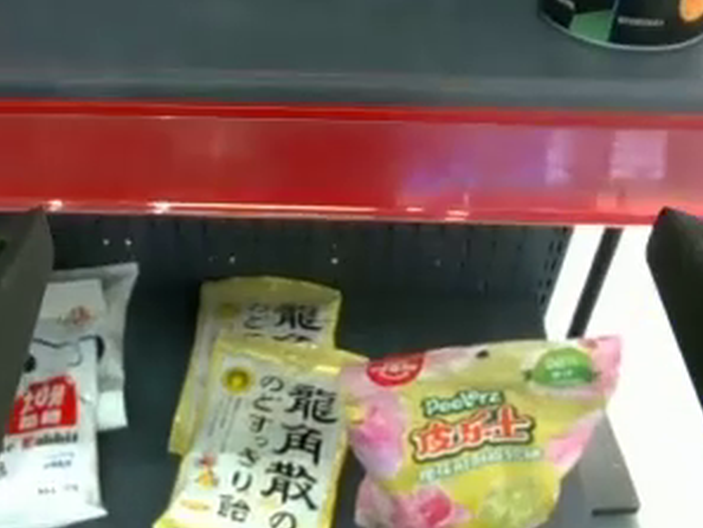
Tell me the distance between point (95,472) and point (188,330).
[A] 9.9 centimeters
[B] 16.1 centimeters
B
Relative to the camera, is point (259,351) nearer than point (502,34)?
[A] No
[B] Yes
A
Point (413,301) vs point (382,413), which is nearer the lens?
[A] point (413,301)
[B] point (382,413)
B
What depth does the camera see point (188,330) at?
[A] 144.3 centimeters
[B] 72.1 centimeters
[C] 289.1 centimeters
B
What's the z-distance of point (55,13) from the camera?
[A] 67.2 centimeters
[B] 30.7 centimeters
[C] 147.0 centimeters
B
